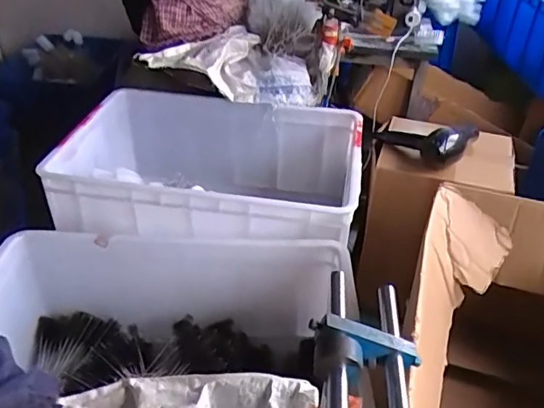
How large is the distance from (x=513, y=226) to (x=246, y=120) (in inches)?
26.48

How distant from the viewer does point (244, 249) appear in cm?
96.7

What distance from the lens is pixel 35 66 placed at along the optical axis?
2308mm

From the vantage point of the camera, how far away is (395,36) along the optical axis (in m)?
1.39

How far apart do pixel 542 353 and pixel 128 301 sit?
727mm

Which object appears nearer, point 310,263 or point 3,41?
point 310,263

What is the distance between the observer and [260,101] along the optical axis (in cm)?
128.9

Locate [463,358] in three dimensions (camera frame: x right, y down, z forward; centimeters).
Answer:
(33.5, 27.0, 93.5)

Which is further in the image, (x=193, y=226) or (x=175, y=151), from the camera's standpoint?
(x=175, y=151)

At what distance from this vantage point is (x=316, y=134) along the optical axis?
1308 mm

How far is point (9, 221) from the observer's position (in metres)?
1.52

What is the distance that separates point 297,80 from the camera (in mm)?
1314

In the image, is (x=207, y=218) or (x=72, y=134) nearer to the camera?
(x=207, y=218)

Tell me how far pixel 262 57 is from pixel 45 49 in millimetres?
1339

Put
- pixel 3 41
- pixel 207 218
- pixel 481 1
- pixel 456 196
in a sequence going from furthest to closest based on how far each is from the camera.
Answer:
pixel 3 41 > pixel 481 1 > pixel 207 218 > pixel 456 196

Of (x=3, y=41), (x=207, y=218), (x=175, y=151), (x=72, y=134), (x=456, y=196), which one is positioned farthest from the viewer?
(x=3, y=41)

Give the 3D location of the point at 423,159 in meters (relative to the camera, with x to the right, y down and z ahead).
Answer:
(0.348, -0.103, 1.224)

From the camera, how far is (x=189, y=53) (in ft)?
4.19

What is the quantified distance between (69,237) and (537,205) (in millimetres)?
805

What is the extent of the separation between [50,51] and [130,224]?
169.4 cm

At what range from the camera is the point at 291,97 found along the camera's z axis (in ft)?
4.24

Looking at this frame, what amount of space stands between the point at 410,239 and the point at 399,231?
0.04 metres

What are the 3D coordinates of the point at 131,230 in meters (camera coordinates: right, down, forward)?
(-0.270, 0.051, 1.024)
